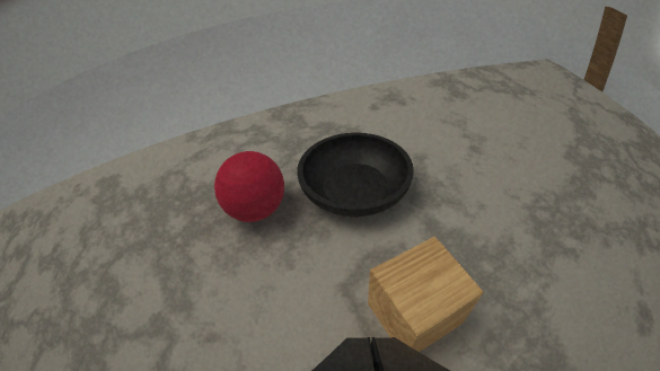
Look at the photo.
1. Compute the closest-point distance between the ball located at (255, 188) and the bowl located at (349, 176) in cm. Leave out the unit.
1.2
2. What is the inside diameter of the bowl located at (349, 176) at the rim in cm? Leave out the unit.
8.8
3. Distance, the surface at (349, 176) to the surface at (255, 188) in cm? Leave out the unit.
9.5
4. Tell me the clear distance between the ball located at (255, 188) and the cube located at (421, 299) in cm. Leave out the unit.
9.8
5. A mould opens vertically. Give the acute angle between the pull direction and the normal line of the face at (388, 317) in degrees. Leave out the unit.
90
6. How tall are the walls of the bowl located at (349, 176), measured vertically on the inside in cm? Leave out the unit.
2.1
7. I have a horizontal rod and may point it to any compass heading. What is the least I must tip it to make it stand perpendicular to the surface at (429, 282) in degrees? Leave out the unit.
90
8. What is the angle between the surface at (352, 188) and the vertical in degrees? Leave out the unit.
90
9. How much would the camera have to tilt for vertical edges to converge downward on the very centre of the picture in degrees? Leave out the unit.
46
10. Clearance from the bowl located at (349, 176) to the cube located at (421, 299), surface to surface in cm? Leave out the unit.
5.3
